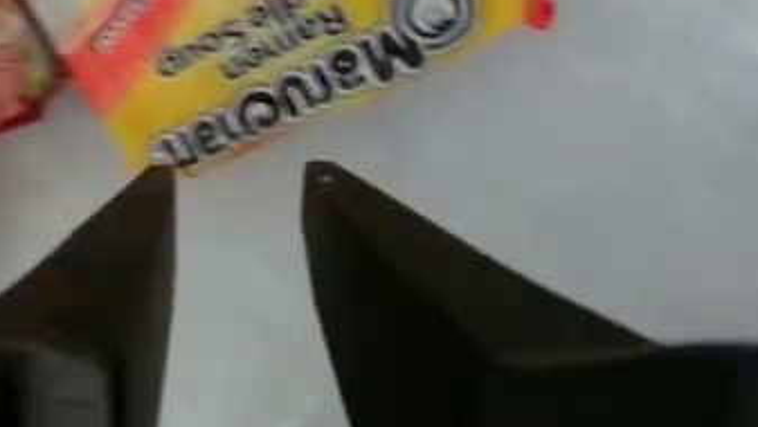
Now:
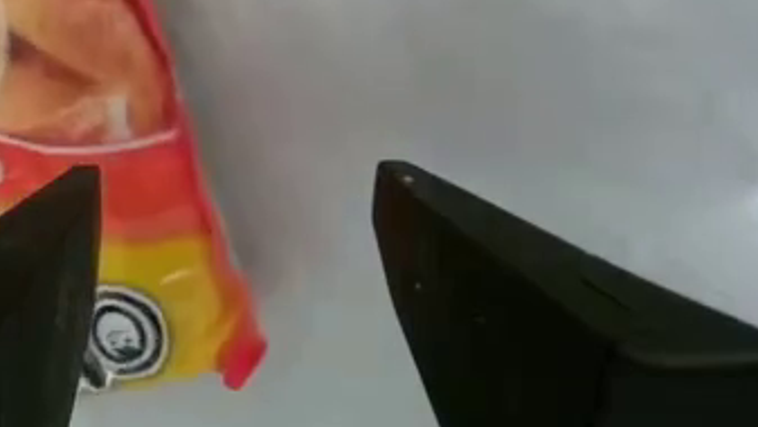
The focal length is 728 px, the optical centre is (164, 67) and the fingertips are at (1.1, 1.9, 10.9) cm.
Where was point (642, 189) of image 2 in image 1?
out of view
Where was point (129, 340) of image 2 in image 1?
[444, 13]
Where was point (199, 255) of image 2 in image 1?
out of view
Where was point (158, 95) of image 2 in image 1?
out of view
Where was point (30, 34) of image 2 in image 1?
out of view
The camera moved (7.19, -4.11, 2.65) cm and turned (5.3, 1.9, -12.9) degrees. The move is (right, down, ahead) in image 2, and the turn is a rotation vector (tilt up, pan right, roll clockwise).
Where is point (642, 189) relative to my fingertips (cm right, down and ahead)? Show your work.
In image 1: out of view, so can't triangulate
Depth by eye ≈ 14.6 cm
Right of the camera = (x − centre x) × depth ÷ focal length = (642 − 164) × 14.6 ÷ 728 = 9.6 cm
Down from the camera = (y − centre y) × depth ÷ focal length = (189 − 67) × 14.6 ÷ 728 = 2.4 cm
From the fingertips = (right, down, depth) − fingertips = (9.6, 2.4, 14.6) − (1.1, 1.9, 10.9) = (8.5, 0.5, 3.7) cm
Would the fingertips close on that exact spot? no
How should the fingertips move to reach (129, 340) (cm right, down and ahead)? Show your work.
In image 1: (444, 13)
Lens distortion: small
Without the rotation = (444, 13) rotated by (-5.3, -1.9, 12.9) degrees = (415, 141)
Parallax in x = 415 − 129 = 286 px
Pixels from centre = 415 − 164 = 251 px
Depth = (focal length × move right − pixels from centre × move ahead) ÷ parallax = (728 × 7.19 − 251 × 2.65) ÷ 286 = (5234.32 − 665.15) ÷ 286 = 4569.17 ÷ 286 = 16.0 cm
Right of the camera = (x − centre x) × depth ÷ focal length = (129 − 164) × 16.0 ÷ 728 = -0.8 cm
Down from the camera = (y − centre y) × depth ÷ focal length = (340 − 67) × 16.0 ÷ 728 = 6.0 cm
From the fingertips = (right, down, depth) − fingertips = (-0.8, 6.0, 16.0) − (1.1, 1.9, 10.9) = (-1.9, 4.1, 5.1) cm
Would the fingertips close on that exact spot? no
